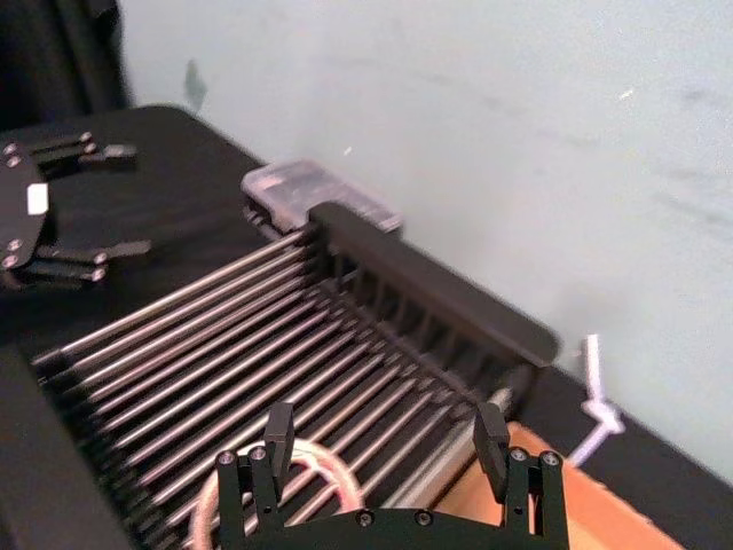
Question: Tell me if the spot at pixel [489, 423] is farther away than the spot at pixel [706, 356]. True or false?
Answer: False.

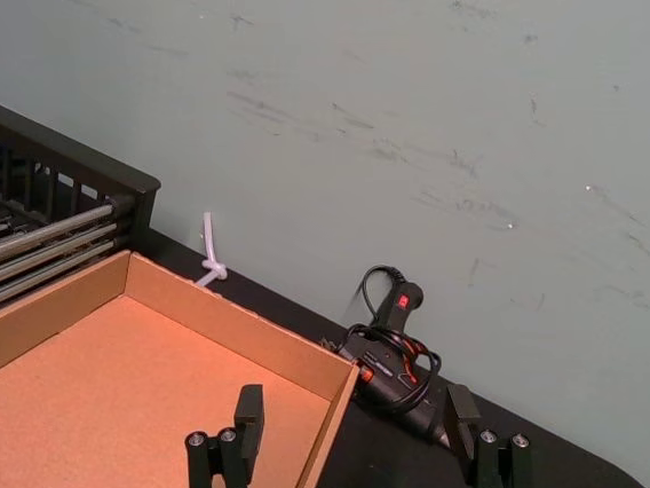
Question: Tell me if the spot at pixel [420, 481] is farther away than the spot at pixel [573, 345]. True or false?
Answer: False.

